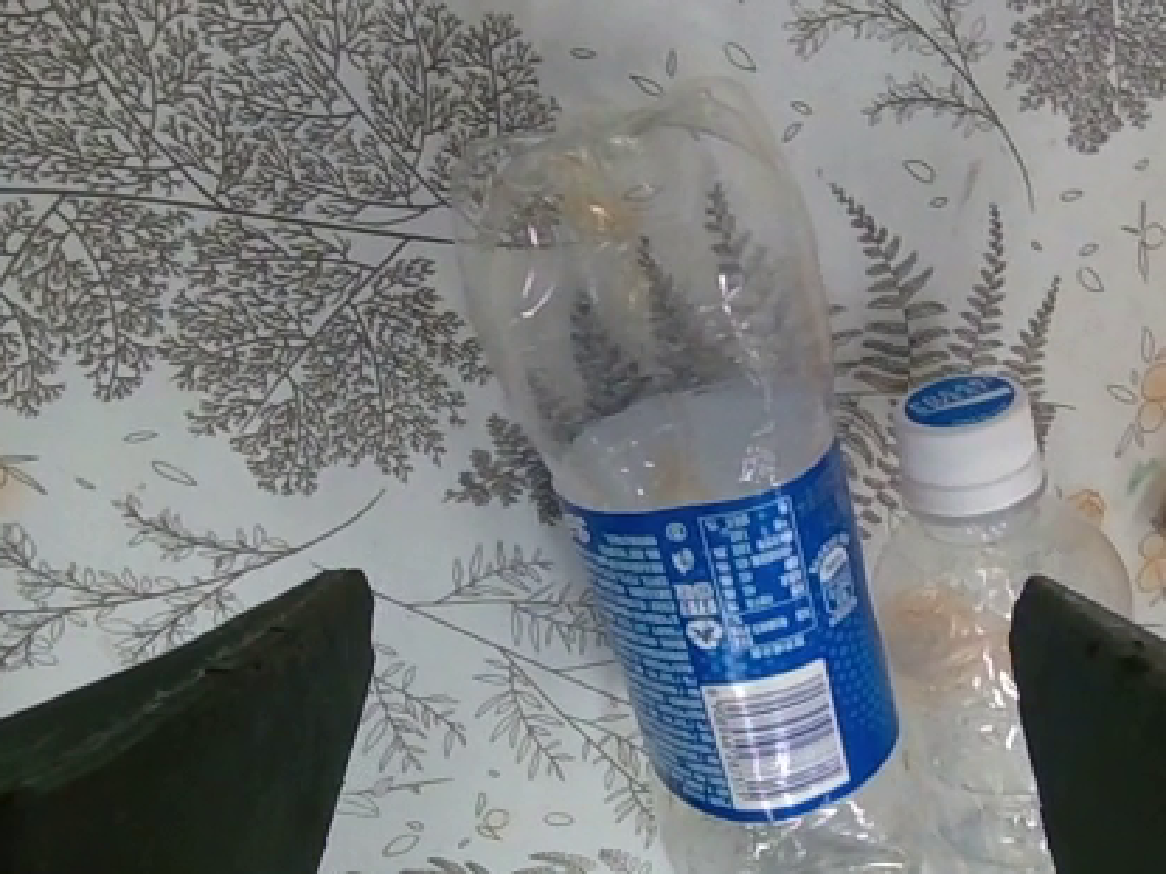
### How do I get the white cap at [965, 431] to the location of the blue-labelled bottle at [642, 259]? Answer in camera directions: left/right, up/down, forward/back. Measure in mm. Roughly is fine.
67 left, then 35 up, then 2 back

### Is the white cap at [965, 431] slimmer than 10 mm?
No

